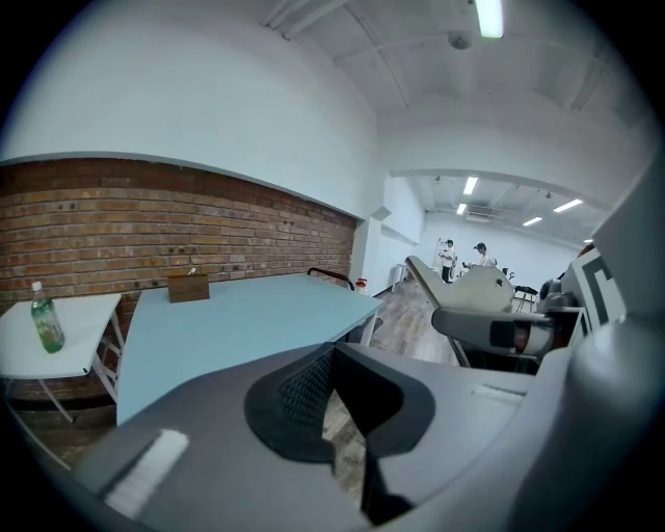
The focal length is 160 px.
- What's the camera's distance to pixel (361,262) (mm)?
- 1960 mm
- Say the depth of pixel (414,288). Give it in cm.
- 408.7 cm
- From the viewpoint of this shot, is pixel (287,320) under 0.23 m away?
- no
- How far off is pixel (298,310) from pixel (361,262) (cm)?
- 140.8 cm
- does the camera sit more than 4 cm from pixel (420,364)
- yes
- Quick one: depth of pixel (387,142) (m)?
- 1.690 m
